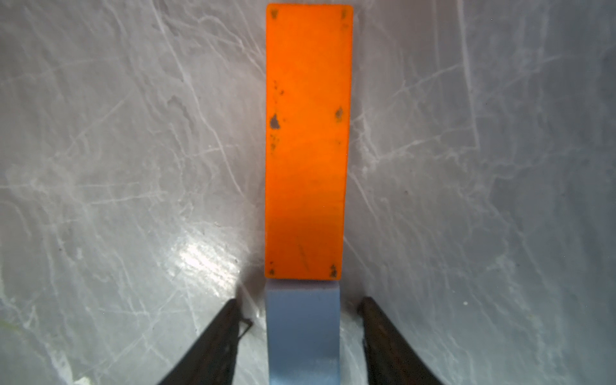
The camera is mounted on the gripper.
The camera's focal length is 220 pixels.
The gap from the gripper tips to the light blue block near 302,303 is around 1.5 cm.
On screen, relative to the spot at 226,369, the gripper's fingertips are higher.
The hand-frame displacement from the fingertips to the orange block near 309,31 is 0.2 cm to the right, 9.9 cm up and 2.1 cm forward.
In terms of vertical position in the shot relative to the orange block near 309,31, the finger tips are further down.
